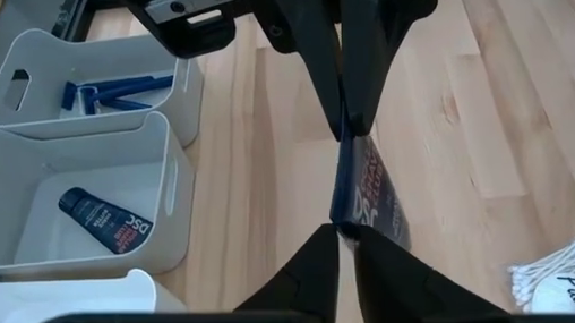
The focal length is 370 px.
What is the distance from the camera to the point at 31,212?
40.4 centimetres

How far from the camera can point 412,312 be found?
58 millimetres

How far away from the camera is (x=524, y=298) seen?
27.6 cm

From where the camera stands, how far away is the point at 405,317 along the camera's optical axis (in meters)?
0.061

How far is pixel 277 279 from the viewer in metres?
0.071

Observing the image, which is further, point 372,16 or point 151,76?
point 151,76

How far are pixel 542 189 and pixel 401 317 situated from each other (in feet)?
1.168

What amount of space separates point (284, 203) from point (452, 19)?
0.326m

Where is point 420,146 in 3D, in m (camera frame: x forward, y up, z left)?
(0.380, 0.015, -0.141)

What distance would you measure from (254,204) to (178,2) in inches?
9.39

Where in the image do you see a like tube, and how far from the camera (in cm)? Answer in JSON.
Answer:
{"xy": [108, 219], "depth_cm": 37.2}

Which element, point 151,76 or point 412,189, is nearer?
point 412,189

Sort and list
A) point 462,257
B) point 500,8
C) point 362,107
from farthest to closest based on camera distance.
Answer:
point 500,8
point 462,257
point 362,107

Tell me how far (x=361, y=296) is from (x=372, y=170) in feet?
0.136

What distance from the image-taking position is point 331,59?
4.42 inches

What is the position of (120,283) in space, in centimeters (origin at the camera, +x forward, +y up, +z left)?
(29.8, -9.9, 13.4)

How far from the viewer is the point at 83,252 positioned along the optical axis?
0.372 meters

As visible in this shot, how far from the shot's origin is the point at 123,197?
399 millimetres
